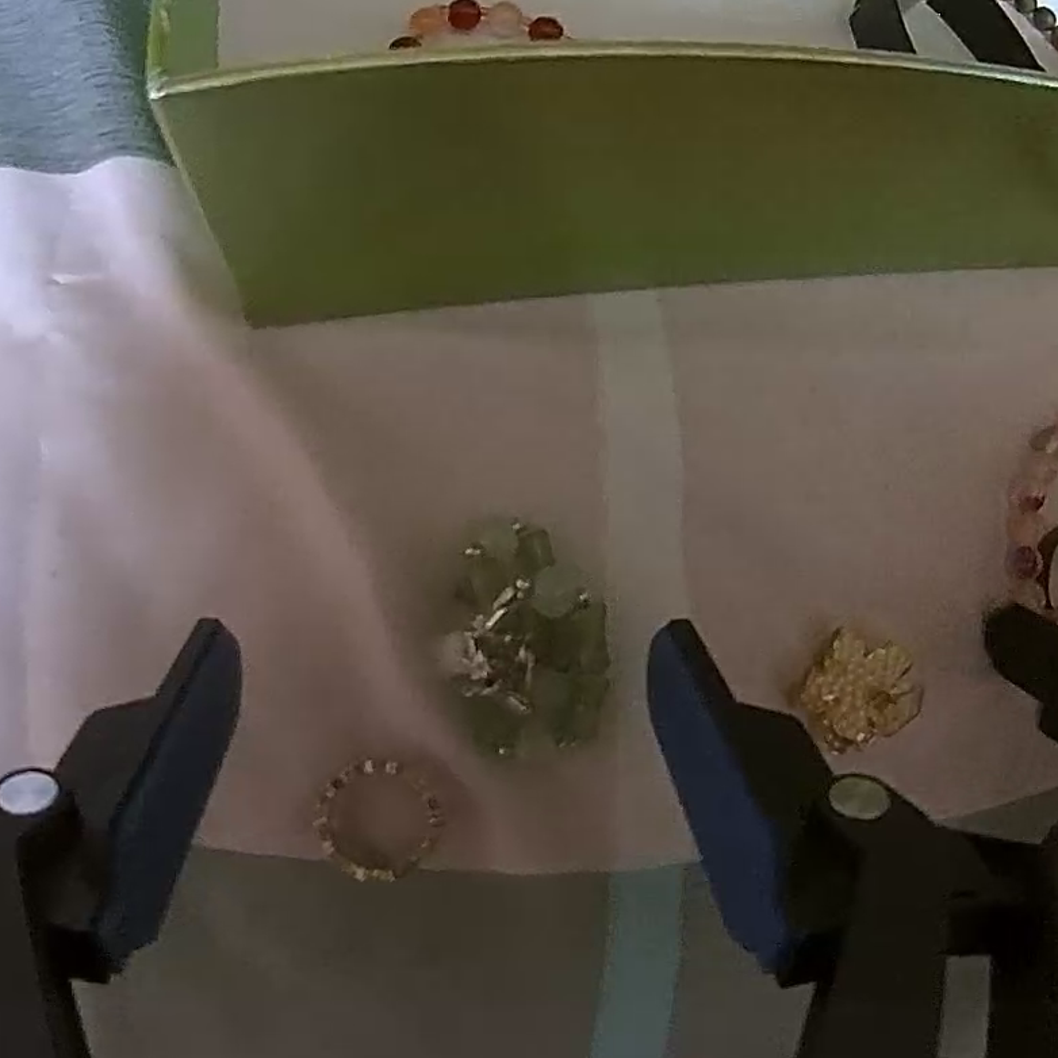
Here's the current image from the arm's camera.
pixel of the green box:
(x=710, y=196)
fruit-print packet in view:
no
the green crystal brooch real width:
2.9 centimetres
